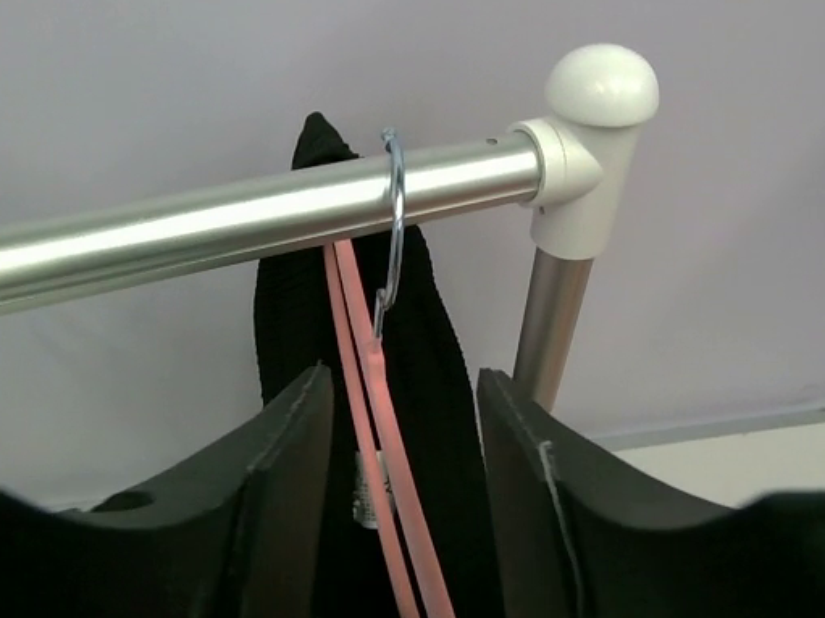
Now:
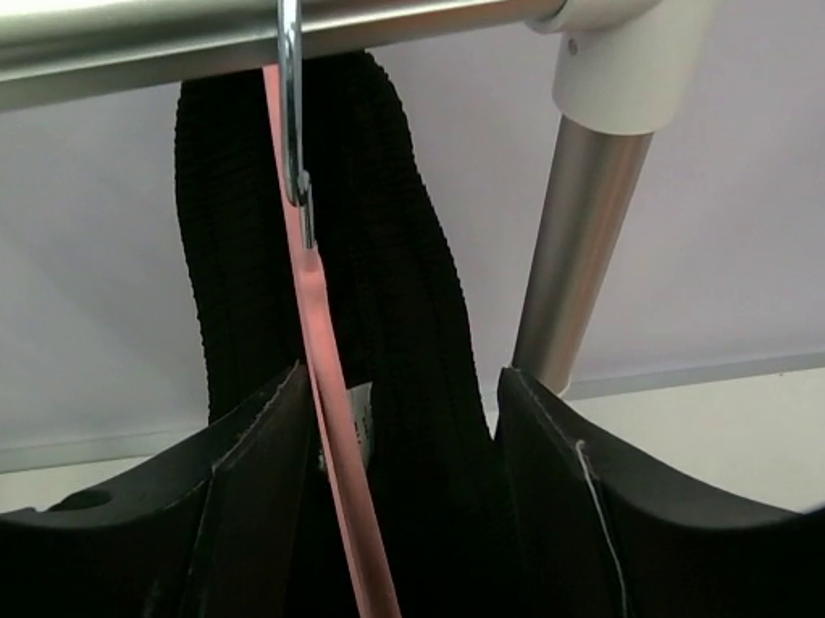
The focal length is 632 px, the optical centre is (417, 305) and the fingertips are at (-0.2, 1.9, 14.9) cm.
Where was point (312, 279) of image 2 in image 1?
[376, 358]
